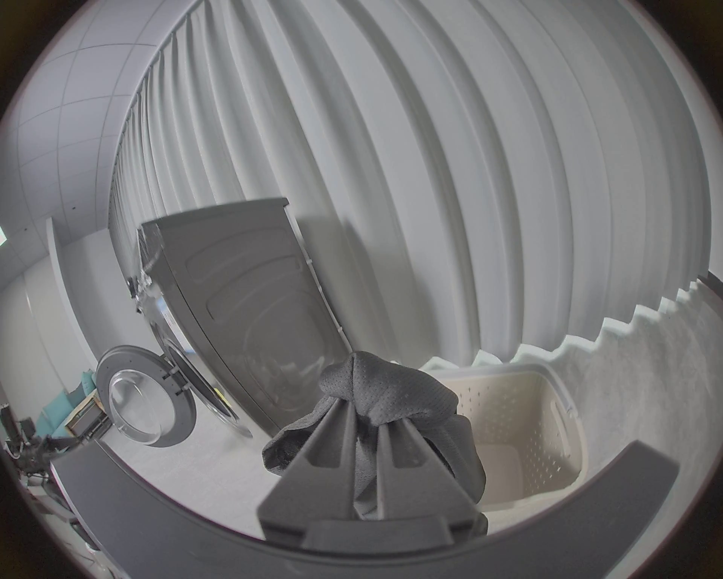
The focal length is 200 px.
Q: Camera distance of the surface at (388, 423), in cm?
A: 6.7
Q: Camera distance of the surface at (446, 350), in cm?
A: 81.5
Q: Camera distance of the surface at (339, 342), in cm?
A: 67.4
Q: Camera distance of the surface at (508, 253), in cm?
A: 51.9
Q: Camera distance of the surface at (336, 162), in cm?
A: 56.3
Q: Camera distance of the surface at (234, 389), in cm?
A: 31.7
